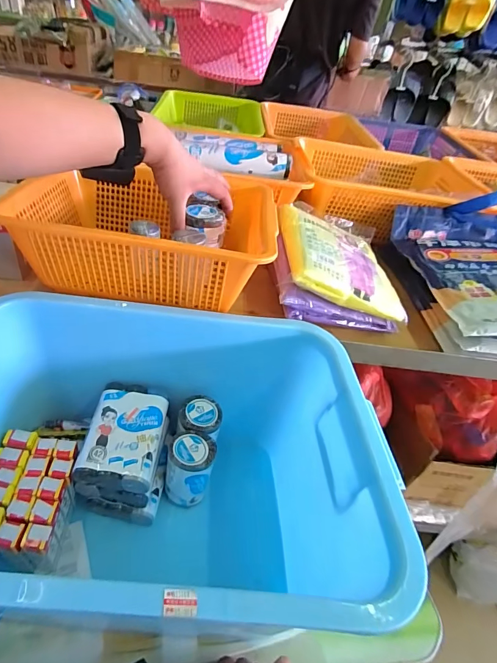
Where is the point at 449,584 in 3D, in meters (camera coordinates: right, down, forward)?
(0.510, 0.678, 1.042)

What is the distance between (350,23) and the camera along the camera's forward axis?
1377 millimetres

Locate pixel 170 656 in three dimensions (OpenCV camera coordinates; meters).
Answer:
(-0.100, 0.397, 0.414)

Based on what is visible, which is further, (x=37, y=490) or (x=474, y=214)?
(x=474, y=214)

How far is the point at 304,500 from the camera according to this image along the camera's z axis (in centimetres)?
48.3

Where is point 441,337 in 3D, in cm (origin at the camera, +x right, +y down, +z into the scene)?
(27.4, 1.3, 59.9)

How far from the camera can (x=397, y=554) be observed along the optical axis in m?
0.312

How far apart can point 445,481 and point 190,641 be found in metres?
0.698

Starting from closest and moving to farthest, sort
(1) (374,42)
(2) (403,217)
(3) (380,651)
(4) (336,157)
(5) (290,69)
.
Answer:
(3) (380,651) → (2) (403,217) → (4) (336,157) → (5) (290,69) → (1) (374,42)

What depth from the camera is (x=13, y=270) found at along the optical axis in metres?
0.505

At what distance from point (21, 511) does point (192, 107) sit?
45.18 inches

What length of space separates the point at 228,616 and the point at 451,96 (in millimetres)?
2402

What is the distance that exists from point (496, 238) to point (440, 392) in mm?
342

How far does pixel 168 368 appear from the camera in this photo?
0.547 meters

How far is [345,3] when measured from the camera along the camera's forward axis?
51.96 inches

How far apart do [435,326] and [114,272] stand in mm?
486

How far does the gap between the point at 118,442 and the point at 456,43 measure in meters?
2.634

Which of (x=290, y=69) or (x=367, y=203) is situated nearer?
(x=367, y=203)

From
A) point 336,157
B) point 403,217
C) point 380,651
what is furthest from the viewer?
point 336,157

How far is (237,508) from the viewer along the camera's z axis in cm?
58.3

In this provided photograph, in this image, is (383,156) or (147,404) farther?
(383,156)

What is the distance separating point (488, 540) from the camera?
1020mm

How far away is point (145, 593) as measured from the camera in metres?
0.238
